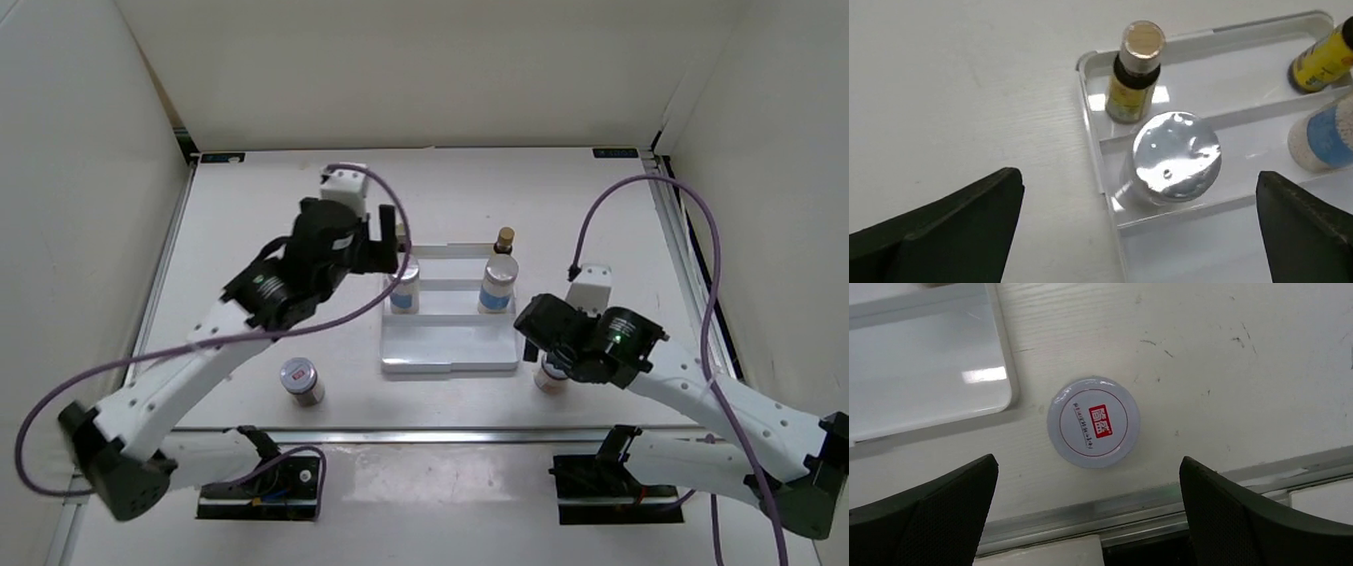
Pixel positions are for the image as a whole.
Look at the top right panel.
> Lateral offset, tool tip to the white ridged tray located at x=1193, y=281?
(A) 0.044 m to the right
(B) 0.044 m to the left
(A) 0.044 m to the right
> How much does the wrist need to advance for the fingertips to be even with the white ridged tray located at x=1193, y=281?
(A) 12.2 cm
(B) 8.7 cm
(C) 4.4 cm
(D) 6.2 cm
(D) 6.2 cm
